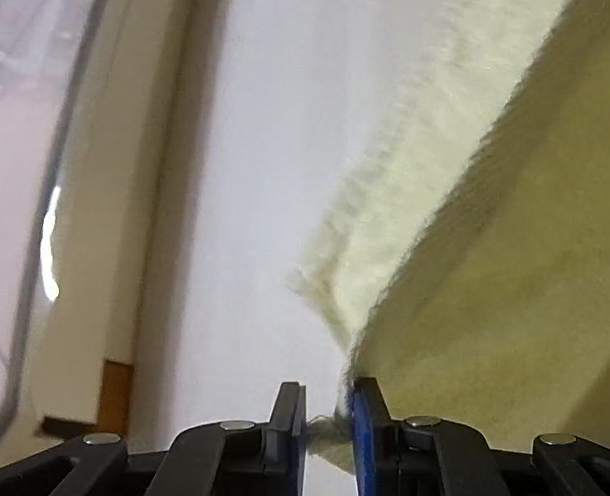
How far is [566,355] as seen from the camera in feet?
0.60

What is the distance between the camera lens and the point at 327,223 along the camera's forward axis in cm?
32.4

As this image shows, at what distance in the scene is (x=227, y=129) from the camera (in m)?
0.42

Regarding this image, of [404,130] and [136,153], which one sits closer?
[404,130]

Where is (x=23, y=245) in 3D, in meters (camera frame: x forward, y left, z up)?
(0.371, 0.182, 0.002)

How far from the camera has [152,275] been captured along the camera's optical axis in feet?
1.41

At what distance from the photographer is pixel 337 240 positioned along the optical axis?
316 millimetres

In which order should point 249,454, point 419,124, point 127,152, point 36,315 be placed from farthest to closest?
point 127,152 → point 36,315 → point 419,124 → point 249,454

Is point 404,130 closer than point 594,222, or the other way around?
point 594,222

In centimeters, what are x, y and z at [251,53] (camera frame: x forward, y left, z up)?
(42.6, 3.9, 13.8)

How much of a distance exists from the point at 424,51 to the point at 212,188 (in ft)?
0.56

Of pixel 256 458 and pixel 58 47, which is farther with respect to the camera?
pixel 58 47

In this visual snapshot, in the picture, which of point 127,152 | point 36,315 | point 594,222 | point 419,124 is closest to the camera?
point 594,222

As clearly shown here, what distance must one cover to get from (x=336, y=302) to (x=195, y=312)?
115mm

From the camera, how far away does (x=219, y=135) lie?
0.42 metres

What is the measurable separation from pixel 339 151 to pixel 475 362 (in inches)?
7.58

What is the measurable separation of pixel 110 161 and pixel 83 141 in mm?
27

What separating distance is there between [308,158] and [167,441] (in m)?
0.19

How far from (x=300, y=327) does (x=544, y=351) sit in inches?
6.29

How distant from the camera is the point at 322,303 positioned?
1.020 ft

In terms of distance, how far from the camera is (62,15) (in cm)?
48.0

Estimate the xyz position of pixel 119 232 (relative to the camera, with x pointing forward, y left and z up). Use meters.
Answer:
(0.423, 0.130, 0.011)

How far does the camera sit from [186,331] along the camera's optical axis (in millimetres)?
382
